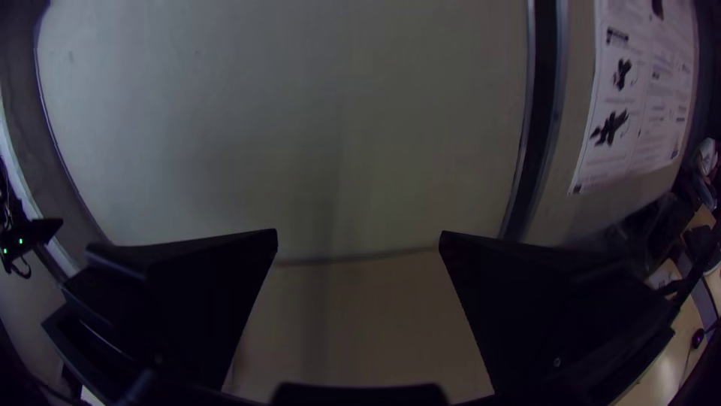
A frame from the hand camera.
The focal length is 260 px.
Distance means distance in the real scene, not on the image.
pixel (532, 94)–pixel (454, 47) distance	8.1 in
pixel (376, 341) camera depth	17.7 in
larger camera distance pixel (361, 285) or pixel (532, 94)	Pixel (361, 285)
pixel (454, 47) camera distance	15.8 in
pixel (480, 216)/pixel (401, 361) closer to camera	Pixel (401, 361)
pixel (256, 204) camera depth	22.8 in
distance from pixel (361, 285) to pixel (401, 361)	8.5 in
